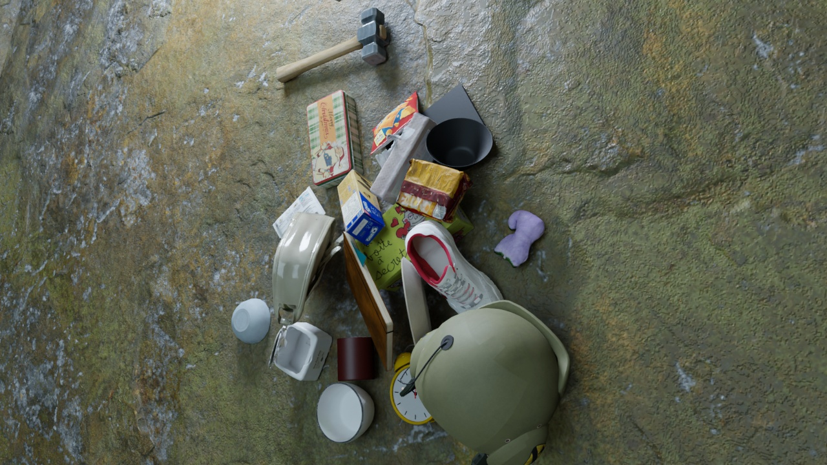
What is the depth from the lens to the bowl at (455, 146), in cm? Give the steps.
Opposite edges: (425, 143), (493, 143)
True span across the line of sight ≈ 12.8 cm
Span in the image = 493 - 425 = 68 px
Focal length ≈ 590 px
Depth = focal length * true span / span in the image = 590 * 12.8 / 68 = 111.1 cm
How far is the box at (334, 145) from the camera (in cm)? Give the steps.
Opposite edges: (329, 94), (338, 183)
True span across the line of sight ≈ 20.2 cm
Span in the image = sqrt((338 - 329)^2 + (183 - 94)^2) = 89 px
Depth = focal length * true span / span in the image = 590 * 20.2 / 89 = 133.9 cm
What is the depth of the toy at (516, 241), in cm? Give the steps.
Opposite edges: (533, 213), (504, 258)
True span across the line of sight ≈ 9.7 cm
Span in the image = sqrt((533 - 504)^2 + (258 - 213)^2) = 54 px
Depth = focal length * true span / span in the image = 590 * 9.7 / 54 = 106.0 cm
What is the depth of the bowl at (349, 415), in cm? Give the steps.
Opposite edges: (345, 382), (345, 442)
True span across the line of sight ≈ 11.8 cm
Span in the image = 442 - 382 = 60 px
Depth = focal length * true span / span in the image = 590 * 11.8 / 60 = 116.0 cm
